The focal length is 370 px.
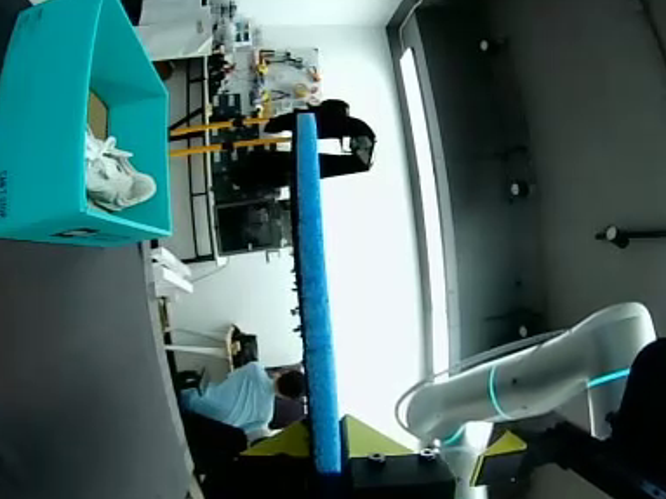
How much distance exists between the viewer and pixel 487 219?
316.1 cm

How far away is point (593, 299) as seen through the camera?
86.58 inches

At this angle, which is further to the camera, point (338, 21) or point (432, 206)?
point (338, 21)

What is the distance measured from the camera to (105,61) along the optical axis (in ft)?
1.498

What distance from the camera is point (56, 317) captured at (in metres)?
0.398

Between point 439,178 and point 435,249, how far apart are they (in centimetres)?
61.6

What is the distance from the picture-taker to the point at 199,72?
3.038 metres

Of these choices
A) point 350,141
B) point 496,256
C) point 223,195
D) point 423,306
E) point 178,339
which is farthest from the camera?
point 423,306

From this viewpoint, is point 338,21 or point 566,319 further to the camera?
point 338,21

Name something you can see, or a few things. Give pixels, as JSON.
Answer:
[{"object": "insole", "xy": [312, 287]}]

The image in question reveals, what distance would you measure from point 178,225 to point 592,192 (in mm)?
3299

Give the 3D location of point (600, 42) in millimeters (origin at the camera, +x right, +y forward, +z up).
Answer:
(1814, 1714, 1466)

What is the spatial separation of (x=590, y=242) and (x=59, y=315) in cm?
291.1

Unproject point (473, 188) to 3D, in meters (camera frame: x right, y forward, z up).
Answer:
(1.278, 3.154, 0.569)

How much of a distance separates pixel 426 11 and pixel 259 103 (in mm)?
1974

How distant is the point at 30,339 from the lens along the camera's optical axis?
0.323 meters

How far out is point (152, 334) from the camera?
825 mm

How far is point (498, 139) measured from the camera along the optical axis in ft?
10.377
